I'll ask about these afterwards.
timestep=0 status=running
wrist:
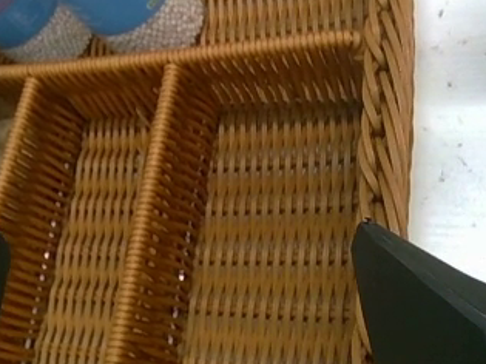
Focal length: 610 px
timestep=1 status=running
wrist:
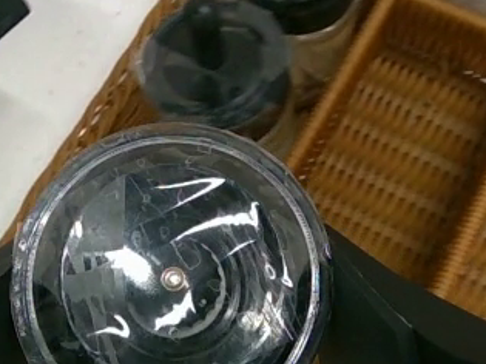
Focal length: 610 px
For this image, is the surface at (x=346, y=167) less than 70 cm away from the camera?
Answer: yep
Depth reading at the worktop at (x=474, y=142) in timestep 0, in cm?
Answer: The distance between the camera and the worktop at (x=474, y=142) in timestep 0 comes out to 27.4 cm.
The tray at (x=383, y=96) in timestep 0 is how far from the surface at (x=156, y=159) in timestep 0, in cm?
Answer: The segment joining the surface at (x=156, y=159) in timestep 0 and the tray at (x=383, y=96) in timestep 0 has a length of 9.7 cm.
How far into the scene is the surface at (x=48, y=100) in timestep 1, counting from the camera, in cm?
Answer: In camera coordinates, the surface at (x=48, y=100) in timestep 1 has a depth of 38.0 cm.
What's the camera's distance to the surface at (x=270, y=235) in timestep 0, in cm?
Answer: Relative to the camera, the surface at (x=270, y=235) in timestep 0 sits at a depth of 28.3 cm.
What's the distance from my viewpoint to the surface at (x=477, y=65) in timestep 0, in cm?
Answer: The distance between the lens and the surface at (x=477, y=65) in timestep 0 is 28.6 cm.
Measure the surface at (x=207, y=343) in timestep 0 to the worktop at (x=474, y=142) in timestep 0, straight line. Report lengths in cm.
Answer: The surface at (x=207, y=343) in timestep 0 and the worktop at (x=474, y=142) in timestep 0 are 14.8 cm apart.
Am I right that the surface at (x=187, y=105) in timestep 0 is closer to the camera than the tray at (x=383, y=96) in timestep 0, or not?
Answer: nope
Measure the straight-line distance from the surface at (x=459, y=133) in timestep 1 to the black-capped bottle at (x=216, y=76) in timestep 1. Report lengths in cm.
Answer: A straight line from the surface at (x=459, y=133) in timestep 1 to the black-capped bottle at (x=216, y=76) in timestep 1 would be 16.7 cm long.
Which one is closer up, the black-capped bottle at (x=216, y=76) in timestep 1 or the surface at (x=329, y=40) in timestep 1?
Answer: Out of the black-capped bottle at (x=216, y=76) in timestep 1 and the surface at (x=329, y=40) in timestep 1, closest to the camera is the black-capped bottle at (x=216, y=76) in timestep 1.
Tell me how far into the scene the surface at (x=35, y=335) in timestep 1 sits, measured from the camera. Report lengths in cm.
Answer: Looking through the camera, the surface at (x=35, y=335) in timestep 1 is about 11.2 cm away.
